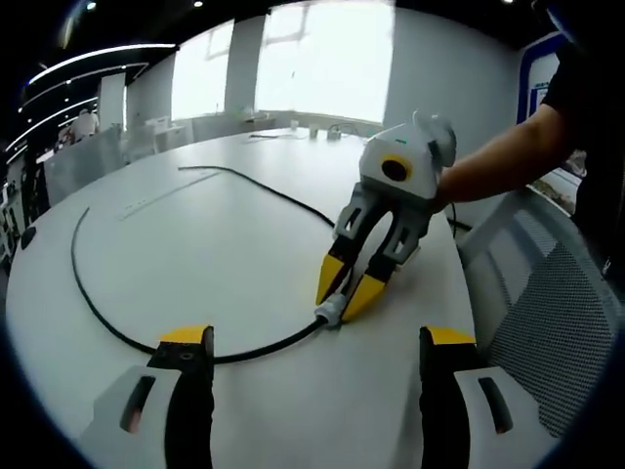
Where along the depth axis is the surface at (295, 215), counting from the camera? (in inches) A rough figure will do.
13 in
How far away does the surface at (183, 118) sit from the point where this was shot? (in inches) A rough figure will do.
120 in
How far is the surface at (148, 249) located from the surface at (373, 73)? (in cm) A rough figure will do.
258 cm
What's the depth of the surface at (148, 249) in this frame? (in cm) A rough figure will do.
22 cm
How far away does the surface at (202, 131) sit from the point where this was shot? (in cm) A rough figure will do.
284 cm
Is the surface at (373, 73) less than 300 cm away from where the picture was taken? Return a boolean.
true
